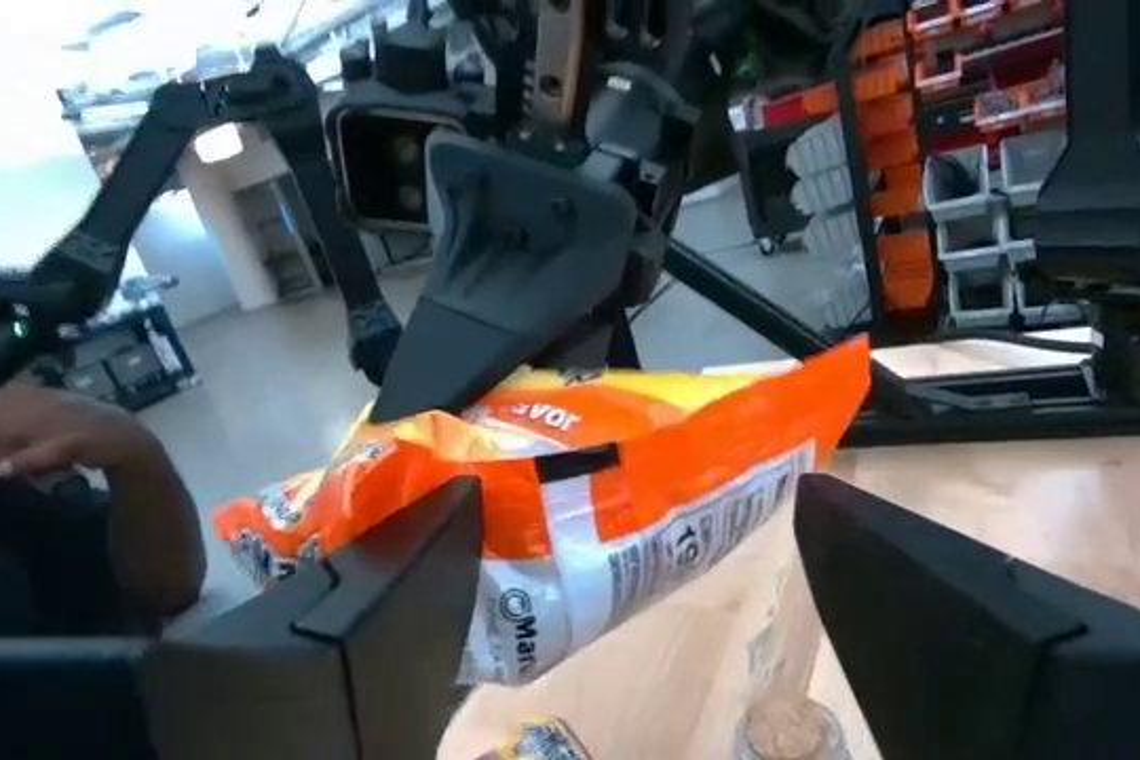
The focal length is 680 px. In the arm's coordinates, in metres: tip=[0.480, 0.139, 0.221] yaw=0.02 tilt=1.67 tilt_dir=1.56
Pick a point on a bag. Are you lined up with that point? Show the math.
Bag: at (609, 495)
Where the gripper would land if it went straight down: (642, 513)
Gap right in the picture ≈ -0.005 m
Gap up in the picture ≈ 0.000 m
Picture right, in the arm's axes = (cos(yaw), sin(yaw)) = (cos(0.02), sin(0.02)) = (1.000, 0.020)
Picture up, in the arm's axes = (-sin(yaw), cos(yaw)) = (-0.020, 1.000)
Move = gap right · picture right + gap up · picture up = -0.005 · (1.000, 0.020) + 0.000 · (-0.020, 1.000) = (-0.005, 0.000) m
New position = tip + move = (0.480, 0.139) + (-0.005, 0.000) = (0.475, 0.139) m
Length of the move = √((-0.005)² + 0.000²) = 0.005 m
Lined up (within 0.02 m)? 0.005 < 0.02, so yes
